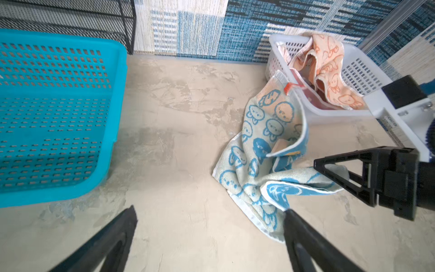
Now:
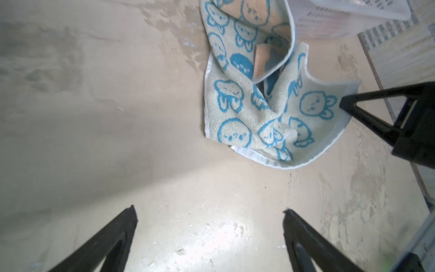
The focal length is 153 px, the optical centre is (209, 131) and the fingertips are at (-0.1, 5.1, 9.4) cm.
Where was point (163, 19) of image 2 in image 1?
[217, 119]
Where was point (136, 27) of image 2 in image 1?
[202, 125]
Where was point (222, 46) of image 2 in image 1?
[250, 130]
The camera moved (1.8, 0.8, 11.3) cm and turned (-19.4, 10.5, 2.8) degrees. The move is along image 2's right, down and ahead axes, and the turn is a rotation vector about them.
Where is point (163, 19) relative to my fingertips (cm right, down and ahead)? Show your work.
In image 1: (217, 119)
Lens distortion: small, but non-square pixels can throw off triangulation
Estimated depth ≈ 23.3 cm
Right of the camera ≈ -7.1 cm
Down from the camera ≈ -16.0 cm
From the fingertips = (right, down, depth) - fingertips = (-7.1, -16.0, 23.3) - (-0.1, 5.1, 9.4) = (-7.0, -21.1, 13.9) cm
Between the fingers? no
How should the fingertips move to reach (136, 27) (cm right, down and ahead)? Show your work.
In image 1: (202, 125)
Lens distortion: small, but non-square pixels can throw off triangulation
Estimated depth ≈ 21.6 cm
Right of the camera ≈ -10.3 cm
Down from the camera ≈ -13.8 cm
From the fingertips = (right, down, depth) - fingertips = (-10.3, -13.8, 21.6) - (-0.1, 5.1, 9.4) = (-10.2, -18.9, 12.2) cm
Between the fingers? no
